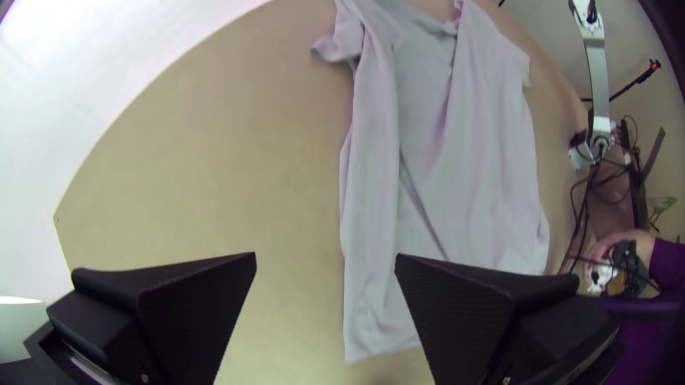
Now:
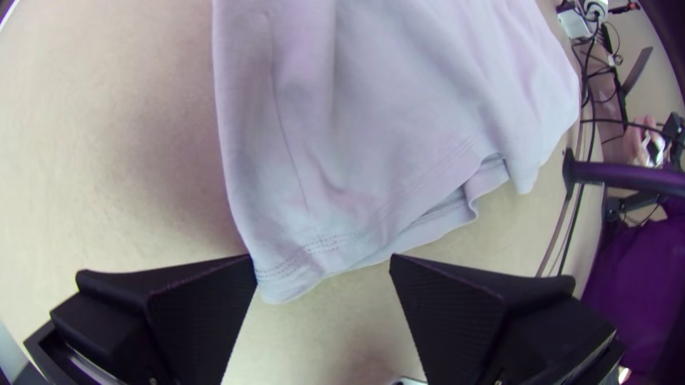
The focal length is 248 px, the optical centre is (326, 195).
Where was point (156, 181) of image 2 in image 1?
[313, 309]
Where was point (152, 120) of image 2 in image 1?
[313, 285]
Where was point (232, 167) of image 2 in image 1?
[347, 310]
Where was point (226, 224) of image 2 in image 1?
[339, 328]
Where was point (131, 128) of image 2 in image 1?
[302, 286]
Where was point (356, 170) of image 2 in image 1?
[392, 313]
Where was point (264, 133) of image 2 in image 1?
[360, 299]
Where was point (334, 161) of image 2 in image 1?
[384, 310]
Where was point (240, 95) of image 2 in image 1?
[353, 285]
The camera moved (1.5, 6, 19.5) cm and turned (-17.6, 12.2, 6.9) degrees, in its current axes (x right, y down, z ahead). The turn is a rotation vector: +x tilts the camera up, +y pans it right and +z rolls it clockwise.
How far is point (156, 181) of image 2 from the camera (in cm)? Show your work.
Match in image 1: (313, 309)
Lens distortion: too large to triangulate
Depth ≈ 9.7 cm
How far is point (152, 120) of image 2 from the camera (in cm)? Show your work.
Match in image 1: (313, 285)
Lens distortion: too large to triangulate
Depth ≈ 9.3 cm
